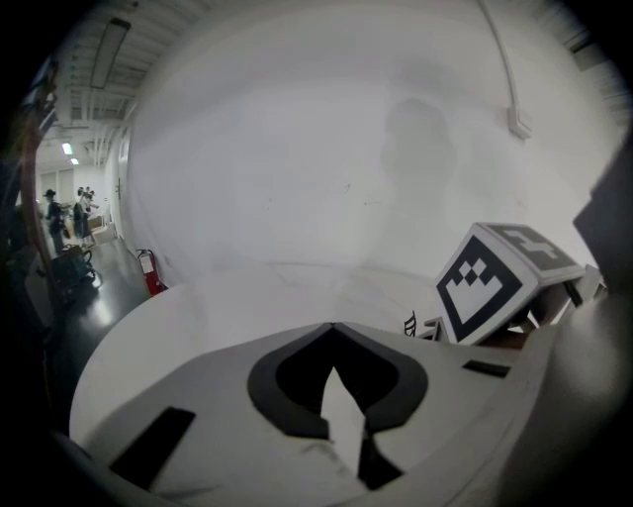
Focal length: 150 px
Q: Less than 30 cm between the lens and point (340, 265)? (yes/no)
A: no
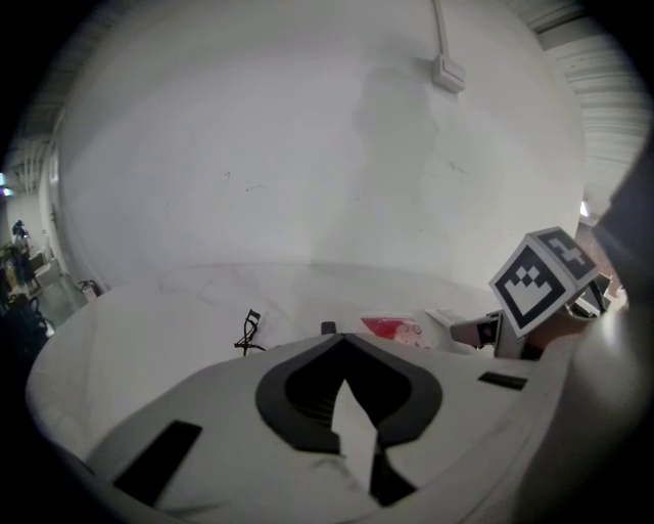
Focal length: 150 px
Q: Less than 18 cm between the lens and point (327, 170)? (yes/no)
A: no
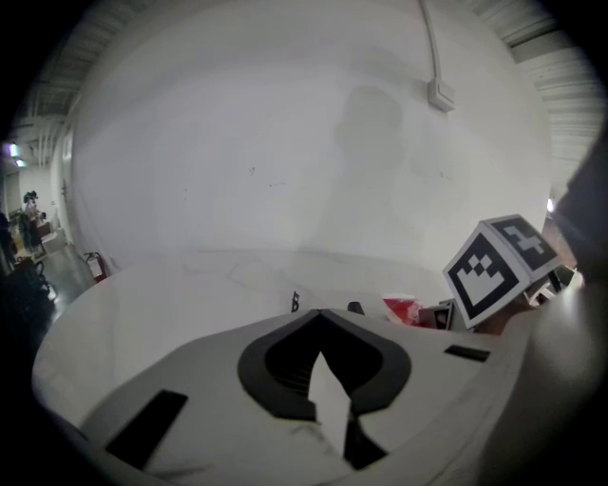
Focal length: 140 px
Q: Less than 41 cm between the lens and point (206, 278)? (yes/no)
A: yes
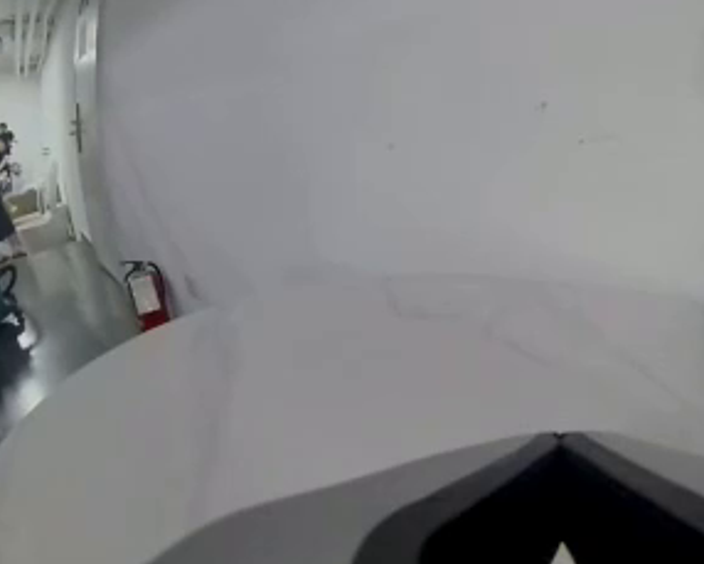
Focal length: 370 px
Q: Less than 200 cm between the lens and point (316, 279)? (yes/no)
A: yes
